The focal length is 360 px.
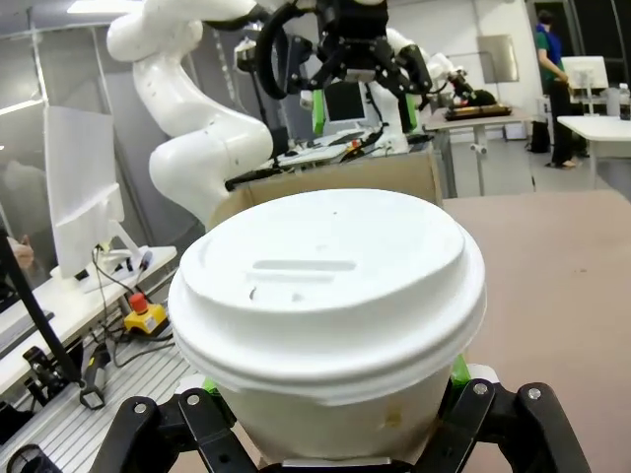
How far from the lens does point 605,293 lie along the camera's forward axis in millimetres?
316

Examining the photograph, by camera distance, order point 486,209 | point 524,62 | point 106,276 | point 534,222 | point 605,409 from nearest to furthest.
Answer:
1. point 605,409
2. point 534,222
3. point 486,209
4. point 106,276
5. point 524,62

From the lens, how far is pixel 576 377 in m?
0.24

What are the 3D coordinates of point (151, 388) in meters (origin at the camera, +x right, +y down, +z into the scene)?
(-0.311, 0.275, 0.597)

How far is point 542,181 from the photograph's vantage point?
3.03 meters

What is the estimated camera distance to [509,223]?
546 mm

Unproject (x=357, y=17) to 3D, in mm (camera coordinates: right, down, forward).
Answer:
(41, -223, 304)

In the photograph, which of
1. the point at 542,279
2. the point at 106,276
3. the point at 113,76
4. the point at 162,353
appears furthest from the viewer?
the point at 113,76

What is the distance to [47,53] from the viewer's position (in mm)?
2109

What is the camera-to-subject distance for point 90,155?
0.84 metres

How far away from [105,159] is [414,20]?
581.9 cm

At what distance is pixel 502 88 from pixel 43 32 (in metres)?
6.28

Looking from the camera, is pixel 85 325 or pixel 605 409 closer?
pixel 605 409

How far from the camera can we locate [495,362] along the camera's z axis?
29.4 cm

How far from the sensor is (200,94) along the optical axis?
2.107ft

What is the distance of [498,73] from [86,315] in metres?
6.32

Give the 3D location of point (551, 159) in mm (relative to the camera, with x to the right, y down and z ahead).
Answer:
(2887, -1034, 3654)

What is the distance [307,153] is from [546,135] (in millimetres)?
3677

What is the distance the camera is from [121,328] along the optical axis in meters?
0.81

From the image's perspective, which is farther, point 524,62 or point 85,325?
point 524,62

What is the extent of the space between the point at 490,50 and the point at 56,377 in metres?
6.49

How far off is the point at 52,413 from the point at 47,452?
127 millimetres

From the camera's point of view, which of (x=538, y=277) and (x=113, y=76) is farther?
(x=113, y=76)
